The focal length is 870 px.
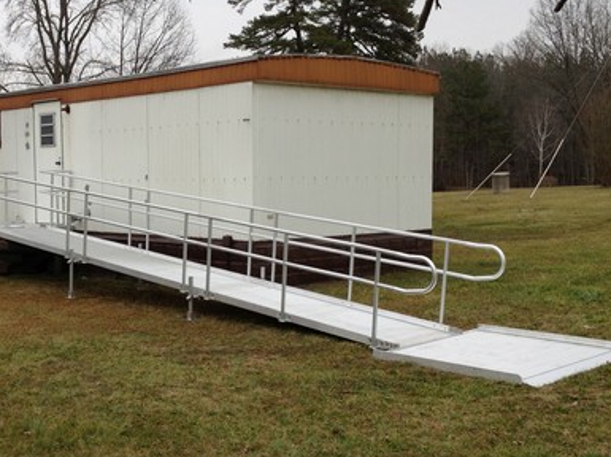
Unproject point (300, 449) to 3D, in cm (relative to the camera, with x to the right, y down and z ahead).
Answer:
(-3, 129, 505)

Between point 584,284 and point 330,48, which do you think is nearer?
point 584,284

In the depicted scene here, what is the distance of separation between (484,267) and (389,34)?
13468mm

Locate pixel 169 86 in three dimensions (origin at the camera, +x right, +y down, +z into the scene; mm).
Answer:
(-1807, -1881, 11383)

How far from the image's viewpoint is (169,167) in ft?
37.5

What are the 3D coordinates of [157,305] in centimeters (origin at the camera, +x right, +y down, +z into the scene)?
(-171, 89, 993)

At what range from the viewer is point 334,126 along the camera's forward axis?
1165cm

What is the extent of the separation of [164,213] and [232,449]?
6824 mm

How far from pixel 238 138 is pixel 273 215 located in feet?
3.41

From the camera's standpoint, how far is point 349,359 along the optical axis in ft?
23.8

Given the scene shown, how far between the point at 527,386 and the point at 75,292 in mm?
6332

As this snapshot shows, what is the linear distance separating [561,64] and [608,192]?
1350 cm

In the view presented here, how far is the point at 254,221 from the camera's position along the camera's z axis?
10.8m

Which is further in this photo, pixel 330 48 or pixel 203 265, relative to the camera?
pixel 330 48

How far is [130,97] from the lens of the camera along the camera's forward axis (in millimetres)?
11836

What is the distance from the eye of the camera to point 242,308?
912 cm

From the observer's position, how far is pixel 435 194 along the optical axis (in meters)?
37.6

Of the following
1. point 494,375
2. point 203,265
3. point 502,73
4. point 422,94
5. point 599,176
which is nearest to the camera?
point 494,375

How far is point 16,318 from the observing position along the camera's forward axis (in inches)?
354

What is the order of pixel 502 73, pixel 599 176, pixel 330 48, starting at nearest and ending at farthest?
pixel 330 48
pixel 599 176
pixel 502 73

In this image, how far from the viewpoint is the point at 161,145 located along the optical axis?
453 inches

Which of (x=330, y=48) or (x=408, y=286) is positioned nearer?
(x=408, y=286)

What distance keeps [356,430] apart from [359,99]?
7245mm
